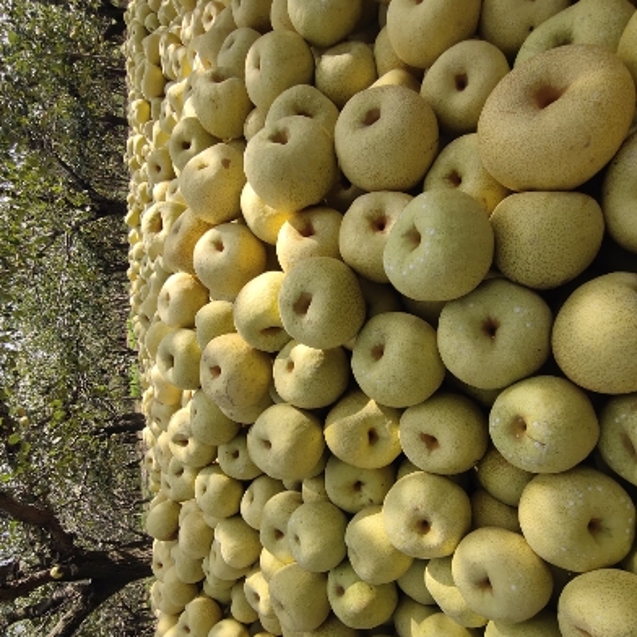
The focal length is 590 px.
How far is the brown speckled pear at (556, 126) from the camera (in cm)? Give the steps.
Endpoints: (479, 116), (634, 116)
Real size ≈ 10.2 cm
Size in the image = 634 − 479 = 155 px
Distance = focal length × real size ÷ size in the image = 590 × 10.2 ÷ 155 = 38.8 cm
